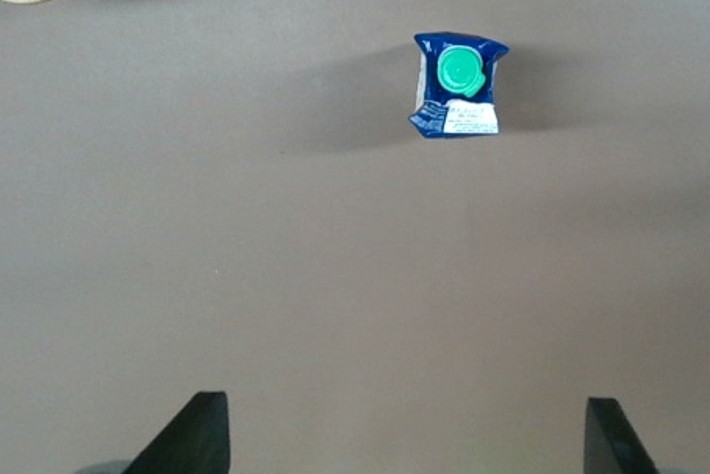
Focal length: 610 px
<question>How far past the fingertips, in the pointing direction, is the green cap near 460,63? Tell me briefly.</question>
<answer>Looks like 26.7 cm.</answer>
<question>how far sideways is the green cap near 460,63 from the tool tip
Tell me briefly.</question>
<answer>Something like 2.0 cm right.</answer>
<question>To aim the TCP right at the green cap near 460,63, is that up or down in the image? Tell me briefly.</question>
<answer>Up from the camera's view.</answer>
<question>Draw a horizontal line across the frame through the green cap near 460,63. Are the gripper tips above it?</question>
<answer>No.</answer>
